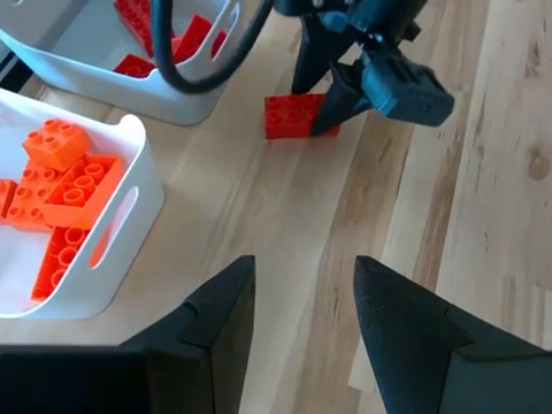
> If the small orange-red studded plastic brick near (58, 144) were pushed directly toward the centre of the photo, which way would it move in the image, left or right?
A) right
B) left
A) right
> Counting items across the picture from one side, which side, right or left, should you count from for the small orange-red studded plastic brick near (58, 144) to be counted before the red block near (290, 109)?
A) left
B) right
A) left
